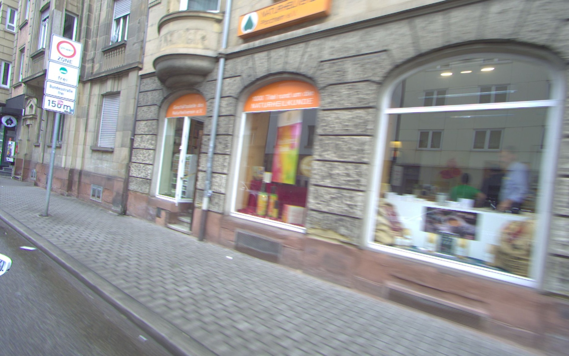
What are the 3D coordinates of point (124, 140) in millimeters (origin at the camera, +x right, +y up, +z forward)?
(-4691, 1263, 8495)

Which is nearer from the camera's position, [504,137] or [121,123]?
[504,137]

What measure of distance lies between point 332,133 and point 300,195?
1.63m

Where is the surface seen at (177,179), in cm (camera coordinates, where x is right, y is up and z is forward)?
(-266, 15, 721)

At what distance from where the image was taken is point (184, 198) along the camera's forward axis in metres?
7.65

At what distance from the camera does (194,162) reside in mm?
7715

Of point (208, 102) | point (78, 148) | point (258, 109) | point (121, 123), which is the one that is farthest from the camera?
point (78, 148)

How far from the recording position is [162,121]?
7691 mm

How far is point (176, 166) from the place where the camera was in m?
7.90

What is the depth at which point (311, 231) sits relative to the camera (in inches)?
183

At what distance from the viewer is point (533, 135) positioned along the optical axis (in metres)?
6.85

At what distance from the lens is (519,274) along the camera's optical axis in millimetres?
3301

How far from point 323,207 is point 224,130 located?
2751 mm

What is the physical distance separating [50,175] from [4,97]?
11013mm

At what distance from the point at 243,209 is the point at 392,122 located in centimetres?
349

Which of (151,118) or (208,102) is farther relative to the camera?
(151,118)

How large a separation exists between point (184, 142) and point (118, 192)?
293 centimetres

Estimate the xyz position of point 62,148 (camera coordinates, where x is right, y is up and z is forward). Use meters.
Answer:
(-8.52, 1.37, 11.15)

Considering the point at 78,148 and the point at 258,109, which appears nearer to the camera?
the point at 258,109

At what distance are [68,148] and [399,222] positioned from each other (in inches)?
466

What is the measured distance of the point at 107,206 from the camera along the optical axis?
894 centimetres

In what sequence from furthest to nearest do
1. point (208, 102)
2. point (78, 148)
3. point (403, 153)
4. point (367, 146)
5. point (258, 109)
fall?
point (78, 148) > point (403, 153) > point (208, 102) > point (258, 109) > point (367, 146)

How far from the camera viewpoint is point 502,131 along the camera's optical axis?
23.6ft
